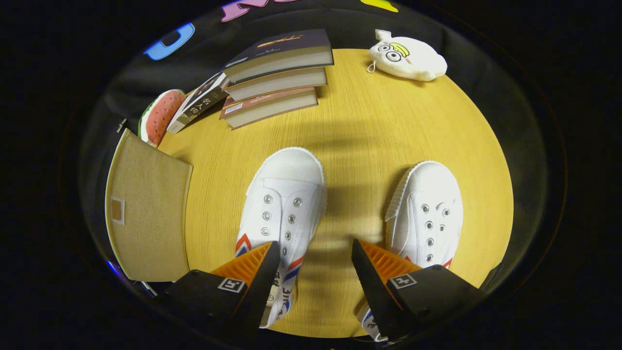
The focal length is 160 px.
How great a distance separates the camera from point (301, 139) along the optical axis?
0.23 meters

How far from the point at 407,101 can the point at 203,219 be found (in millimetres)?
438

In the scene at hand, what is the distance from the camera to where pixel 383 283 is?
6.9cm

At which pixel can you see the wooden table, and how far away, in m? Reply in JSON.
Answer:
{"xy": [359, 126], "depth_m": 0.219}

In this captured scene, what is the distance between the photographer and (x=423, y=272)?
0.210 ft

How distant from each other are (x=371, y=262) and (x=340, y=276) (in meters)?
0.09

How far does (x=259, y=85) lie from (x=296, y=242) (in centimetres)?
25.9

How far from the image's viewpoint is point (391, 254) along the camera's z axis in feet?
0.34

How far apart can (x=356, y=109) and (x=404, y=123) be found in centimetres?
8.3

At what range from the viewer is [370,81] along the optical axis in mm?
256

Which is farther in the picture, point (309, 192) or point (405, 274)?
point (309, 192)

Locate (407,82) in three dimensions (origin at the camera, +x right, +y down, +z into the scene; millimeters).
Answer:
(202, -249, 241)

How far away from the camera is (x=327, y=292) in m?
0.15

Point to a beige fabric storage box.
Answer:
[148, 209]

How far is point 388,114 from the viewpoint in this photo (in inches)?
8.60

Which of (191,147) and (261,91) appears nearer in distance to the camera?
(261,91)

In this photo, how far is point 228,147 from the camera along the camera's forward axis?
0.838 ft

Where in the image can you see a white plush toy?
(408, 58)

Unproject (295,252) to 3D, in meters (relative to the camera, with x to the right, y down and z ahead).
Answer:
(-0.019, 0.076, 0.135)

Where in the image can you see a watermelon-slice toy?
(160,116)

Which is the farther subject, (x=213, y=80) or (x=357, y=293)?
(x=213, y=80)
